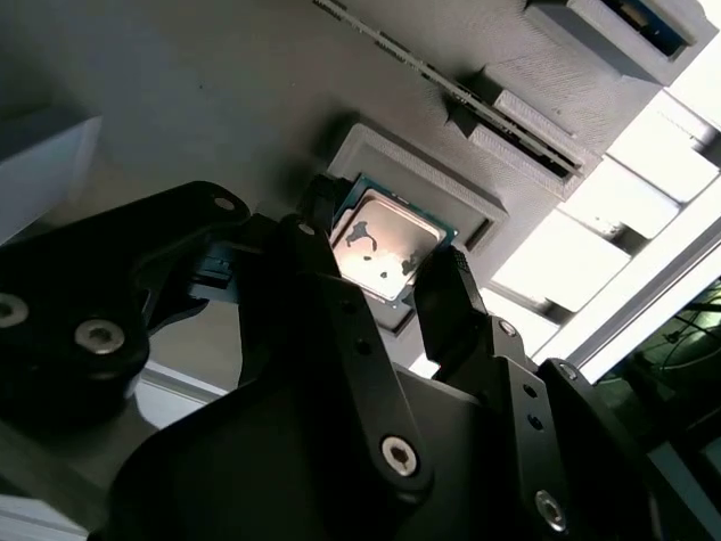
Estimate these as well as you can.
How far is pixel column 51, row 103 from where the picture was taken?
135 mm.
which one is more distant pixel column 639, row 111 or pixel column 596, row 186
Pixel column 596, row 186.
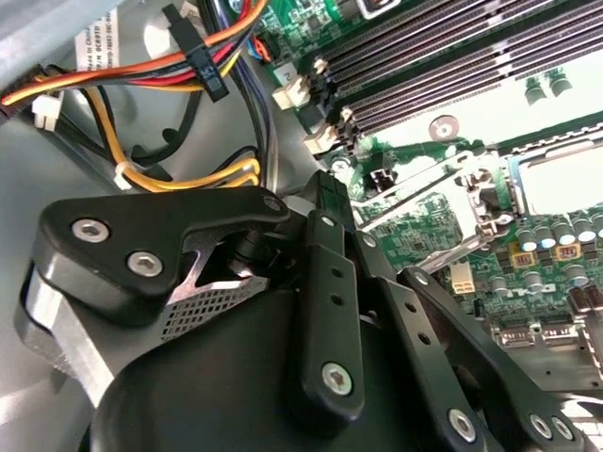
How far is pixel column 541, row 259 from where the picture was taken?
184 mm.
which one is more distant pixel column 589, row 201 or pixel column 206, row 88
Pixel column 589, row 201.
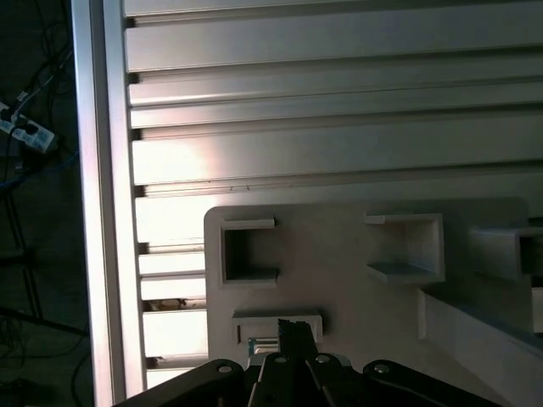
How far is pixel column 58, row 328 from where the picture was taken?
975 mm.
